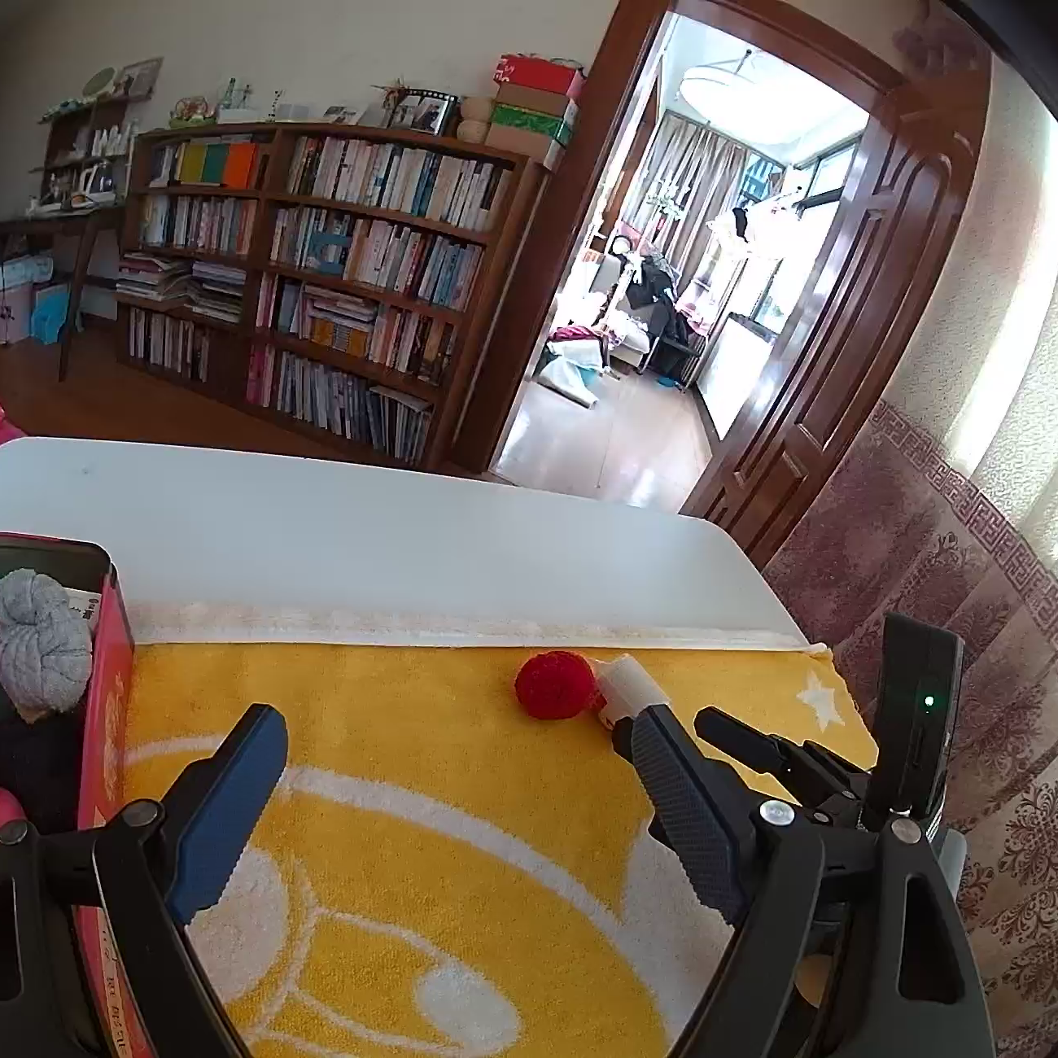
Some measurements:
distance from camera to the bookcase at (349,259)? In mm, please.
1323 mm.
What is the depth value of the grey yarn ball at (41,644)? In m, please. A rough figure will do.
Around 0.13 m.
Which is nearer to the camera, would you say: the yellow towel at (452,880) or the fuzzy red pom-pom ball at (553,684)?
That's the yellow towel.
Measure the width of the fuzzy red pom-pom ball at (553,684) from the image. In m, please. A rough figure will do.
About 0.04 m across.
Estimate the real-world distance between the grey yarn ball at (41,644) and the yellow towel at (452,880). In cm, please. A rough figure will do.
About 19 cm.
